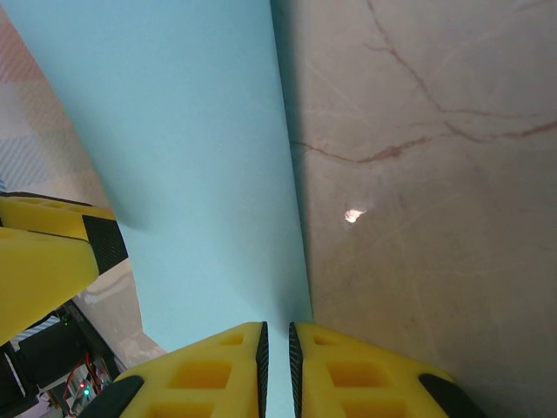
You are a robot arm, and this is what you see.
Q1. lateral/vertical alignment correction for the paper at [175, 131]
Use centimeters.
A1. left 2.9 centimetres / up 5.1 centimetres

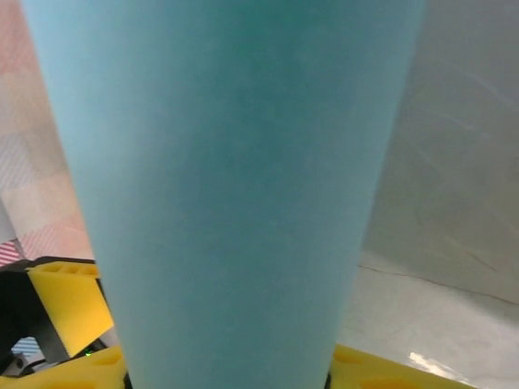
Q2. lateral/vertical alignment correction for the sheet at [224, 184]
Use centimeters.
A2. left 0.1 centimetres / up 5.8 centimetres

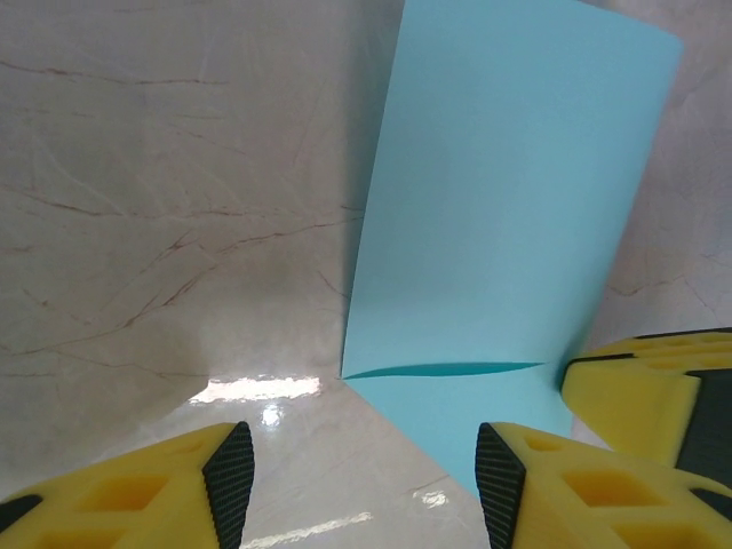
Q3. lateral/vertical alignment correction for the paper at [503, 229]
Use centimeters.
A3. right 4.6 centimetres / up 2.3 centimetres

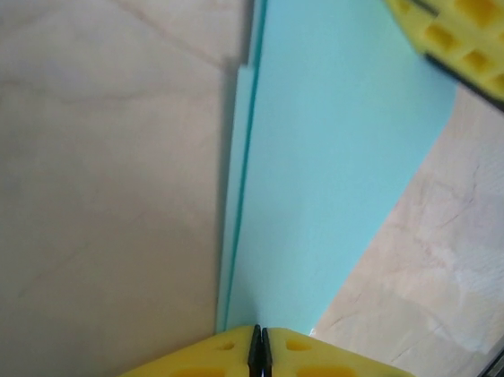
Q4. lateral/vertical alignment correction for the paper at [334, 176]
Use centimeters.
A4. right 2.1 centimetres / up 3.8 centimetres

